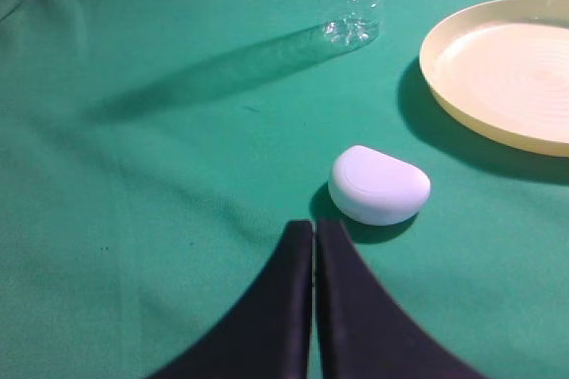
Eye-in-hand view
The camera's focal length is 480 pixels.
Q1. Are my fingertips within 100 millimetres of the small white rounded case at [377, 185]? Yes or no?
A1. No.

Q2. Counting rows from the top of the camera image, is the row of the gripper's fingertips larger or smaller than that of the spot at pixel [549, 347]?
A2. Smaller.

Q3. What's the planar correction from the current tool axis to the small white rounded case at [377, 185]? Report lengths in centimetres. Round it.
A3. 4 centimetres to the right / 5 centimetres down.

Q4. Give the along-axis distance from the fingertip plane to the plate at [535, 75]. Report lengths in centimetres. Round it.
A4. 25 centimetres.

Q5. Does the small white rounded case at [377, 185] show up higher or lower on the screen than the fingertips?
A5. Higher.

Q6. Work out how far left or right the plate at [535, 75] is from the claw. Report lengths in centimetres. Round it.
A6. 16 centimetres to the right.

